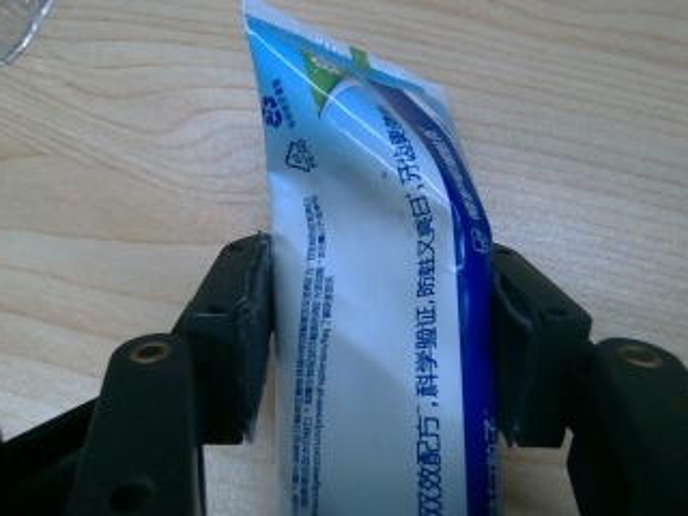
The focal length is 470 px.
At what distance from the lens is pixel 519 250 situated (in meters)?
0.12

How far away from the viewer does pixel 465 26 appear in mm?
132

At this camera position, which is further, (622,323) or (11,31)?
(11,31)

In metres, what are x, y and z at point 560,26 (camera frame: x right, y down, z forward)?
(0.060, -0.064, 0.131)

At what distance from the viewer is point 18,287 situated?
12.0 cm

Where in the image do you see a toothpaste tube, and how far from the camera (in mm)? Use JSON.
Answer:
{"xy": [377, 267], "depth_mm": 74}

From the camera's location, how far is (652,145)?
122mm

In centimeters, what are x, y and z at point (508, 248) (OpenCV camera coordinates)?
(3.7, -0.2, 10.8)

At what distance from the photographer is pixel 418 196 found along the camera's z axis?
7.2 cm

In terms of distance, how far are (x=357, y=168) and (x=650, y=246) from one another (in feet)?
0.27

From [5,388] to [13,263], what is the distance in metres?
0.03

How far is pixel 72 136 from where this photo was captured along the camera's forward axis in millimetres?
129

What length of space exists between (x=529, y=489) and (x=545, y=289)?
54mm

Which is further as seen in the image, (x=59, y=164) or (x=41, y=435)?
(x=59, y=164)

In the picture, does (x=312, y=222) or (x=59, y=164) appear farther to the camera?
(x=59, y=164)

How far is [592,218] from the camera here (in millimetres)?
118

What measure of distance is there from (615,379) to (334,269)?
1.69 inches

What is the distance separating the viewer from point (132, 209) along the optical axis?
4.86 inches
